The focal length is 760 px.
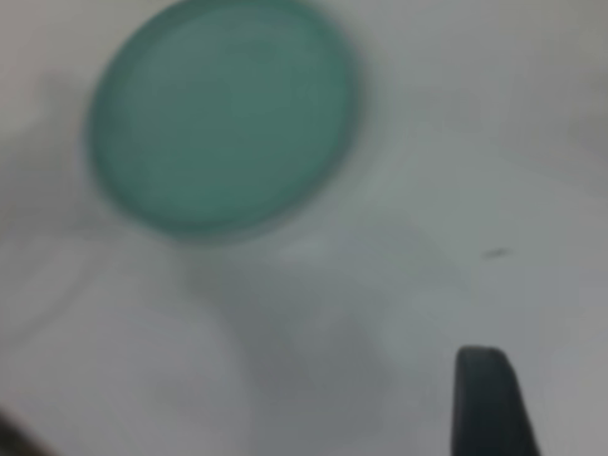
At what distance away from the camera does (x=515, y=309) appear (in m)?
0.421

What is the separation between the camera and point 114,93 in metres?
0.594

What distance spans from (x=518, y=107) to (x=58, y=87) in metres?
0.367

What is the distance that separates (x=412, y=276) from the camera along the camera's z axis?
0.451m

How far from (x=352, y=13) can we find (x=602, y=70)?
0.181m

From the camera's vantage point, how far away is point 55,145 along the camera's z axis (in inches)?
23.63

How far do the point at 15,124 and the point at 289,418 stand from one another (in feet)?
1.136

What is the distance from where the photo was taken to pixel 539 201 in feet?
1.452

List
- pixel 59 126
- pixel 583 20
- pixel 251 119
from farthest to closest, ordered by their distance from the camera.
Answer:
pixel 59 126, pixel 251 119, pixel 583 20

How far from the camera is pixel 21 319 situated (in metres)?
0.543

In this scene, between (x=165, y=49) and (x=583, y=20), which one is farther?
(x=165, y=49)

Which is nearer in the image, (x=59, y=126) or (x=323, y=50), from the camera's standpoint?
(x=323, y=50)

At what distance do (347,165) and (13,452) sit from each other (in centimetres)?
28.2

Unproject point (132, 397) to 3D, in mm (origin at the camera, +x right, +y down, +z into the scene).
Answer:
(-107, 106, 486)

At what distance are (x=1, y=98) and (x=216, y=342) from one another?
0.311 metres

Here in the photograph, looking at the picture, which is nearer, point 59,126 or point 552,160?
point 552,160

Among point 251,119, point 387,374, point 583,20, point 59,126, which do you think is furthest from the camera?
point 59,126

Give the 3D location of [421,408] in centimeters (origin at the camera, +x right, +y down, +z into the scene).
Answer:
(6.4, 9.9, 41.8)

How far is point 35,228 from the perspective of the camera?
0.573 m

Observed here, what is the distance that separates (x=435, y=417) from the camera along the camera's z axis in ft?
1.356

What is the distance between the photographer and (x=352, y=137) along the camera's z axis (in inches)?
19.91

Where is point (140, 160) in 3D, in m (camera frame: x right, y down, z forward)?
(-0.118, -0.049, 0.557)

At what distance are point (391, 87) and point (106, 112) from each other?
22.3 centimetres
